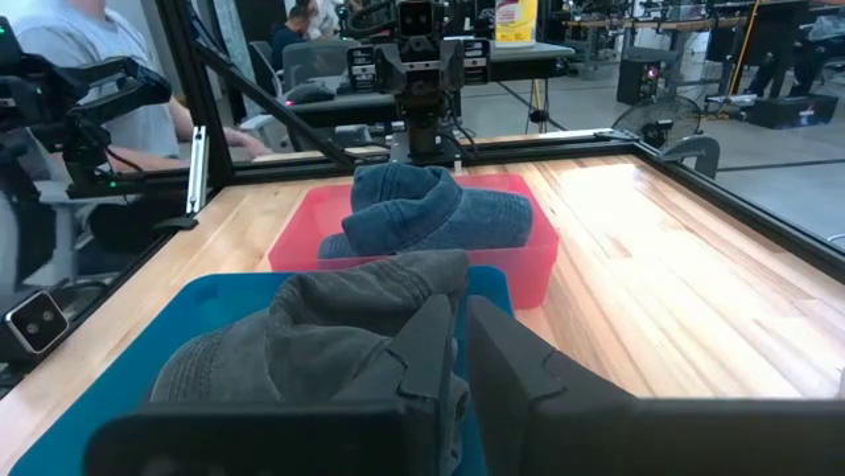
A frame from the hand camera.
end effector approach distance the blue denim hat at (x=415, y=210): 27.8 cm.
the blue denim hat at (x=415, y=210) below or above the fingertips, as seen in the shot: Above.
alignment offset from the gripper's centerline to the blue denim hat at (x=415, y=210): Left by 1.5 cm, down by 5.6 cm.
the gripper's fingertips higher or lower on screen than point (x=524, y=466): Higher.
